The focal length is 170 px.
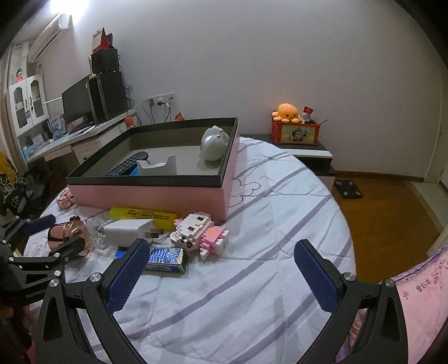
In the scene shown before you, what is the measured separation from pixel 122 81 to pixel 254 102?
1.042 meters

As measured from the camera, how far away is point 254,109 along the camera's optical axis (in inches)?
45.31

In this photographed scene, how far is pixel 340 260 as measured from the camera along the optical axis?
5.02 inches

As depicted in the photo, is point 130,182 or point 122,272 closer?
point 122,272

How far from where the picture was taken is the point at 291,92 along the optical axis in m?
1.033

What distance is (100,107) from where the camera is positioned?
2.860ft

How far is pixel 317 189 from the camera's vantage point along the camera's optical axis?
216 millimetres

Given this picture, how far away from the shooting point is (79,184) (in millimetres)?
202

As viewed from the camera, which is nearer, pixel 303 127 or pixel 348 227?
pixel 348 227

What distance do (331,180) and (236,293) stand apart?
1169 mm

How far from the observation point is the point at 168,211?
195 mm

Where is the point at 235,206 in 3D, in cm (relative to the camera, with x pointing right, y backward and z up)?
(1.7, -20.6, -1.8)

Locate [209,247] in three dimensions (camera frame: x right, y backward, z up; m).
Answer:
(-0.010, -0.148, -0.049)

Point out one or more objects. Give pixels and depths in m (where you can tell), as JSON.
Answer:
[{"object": "pink box", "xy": [151, 196], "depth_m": 0.185}, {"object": "orange plush", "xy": [288, 112], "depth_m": 0.958}, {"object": "remote", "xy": [127, 164], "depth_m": 0.290}, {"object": "tin", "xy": [167, 259], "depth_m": 0.141}, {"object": "monitor", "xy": [77, 105]}]

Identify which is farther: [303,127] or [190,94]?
[190,94]

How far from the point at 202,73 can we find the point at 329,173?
112.2cm

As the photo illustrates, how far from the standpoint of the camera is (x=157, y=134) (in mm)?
373

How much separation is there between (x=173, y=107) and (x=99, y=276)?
1.348m
